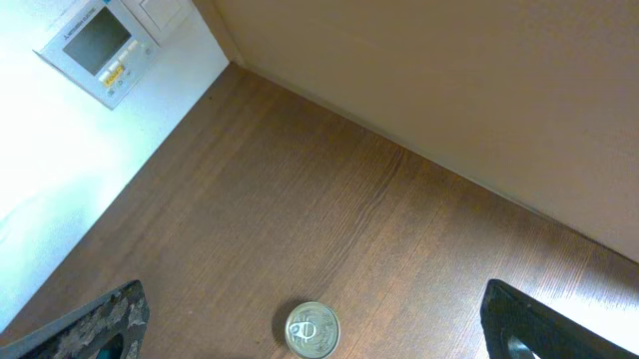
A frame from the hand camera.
* **distance camera to the metal can:** 44.2 cm
* **in-plane offset from the tool axis to the metal can:** left by 0.5 cm; down by 30.6 cm
